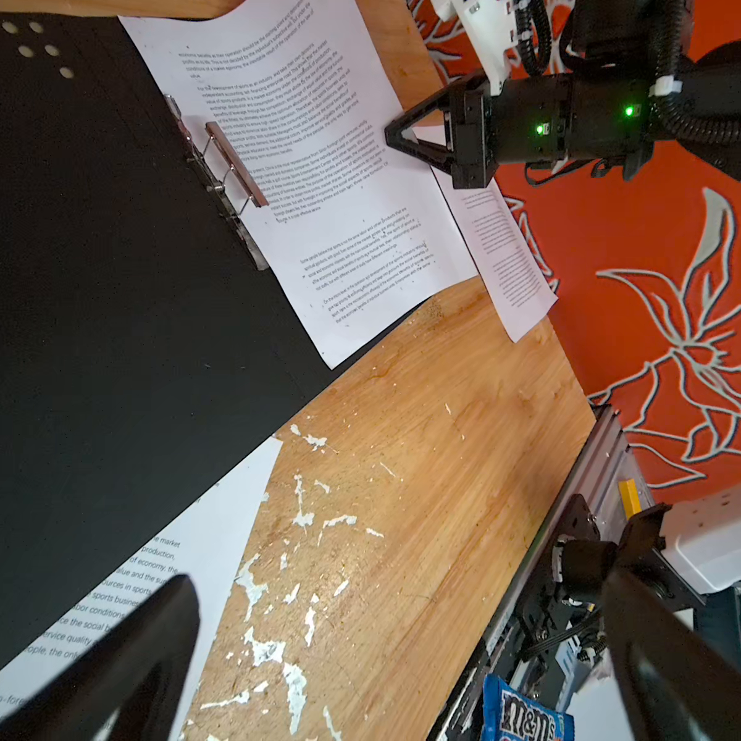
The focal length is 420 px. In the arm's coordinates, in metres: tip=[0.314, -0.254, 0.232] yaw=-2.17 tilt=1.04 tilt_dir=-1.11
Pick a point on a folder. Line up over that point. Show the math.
Folder: pixel (20, 289)
Going straight down, the gripper lands at: (163, 562)
Gap right in the picture ≈ -0.099 m
Gap up in the picture ≈ 0.137 m
Picture right, in the arm's axes = (cos(yaw), sin(yaw)) = (cos(-2.17), sin(-2.17)) = (-0.564, -0.826)
Picture up, in the arm's axes = (-sin(yaw), cos(yaw)) = (0.826, -0.564)
Move = gap right × picture right + gap up × picture up = -0.099 × (-0.564, -0.826) + 0.137 × (0.826, -0.564) = (0.169, 0.005) m
Target = tip + move = (0.314, -0.254) + (0.169, 0.005) = (0.483, -0.249) m
Length of the move = √(0.169² + 0.005²) = 0.169 m
Lined up before the move (within 0.02 m)? 0.169 ≥ 0.02, so no
